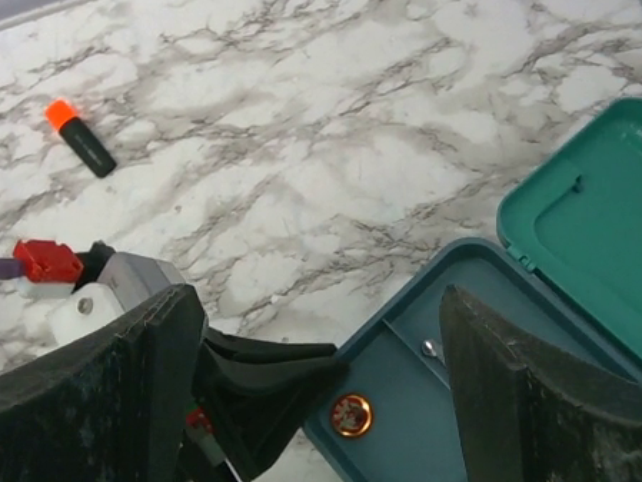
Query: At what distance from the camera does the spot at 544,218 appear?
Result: Approximately 36cm.
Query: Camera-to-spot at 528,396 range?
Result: Approximately 8cm.
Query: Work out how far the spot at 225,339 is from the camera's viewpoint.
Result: Approximately 28cm.
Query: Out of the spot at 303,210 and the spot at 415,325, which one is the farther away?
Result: The spot at 303,210.
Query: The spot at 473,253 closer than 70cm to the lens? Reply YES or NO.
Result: YES.
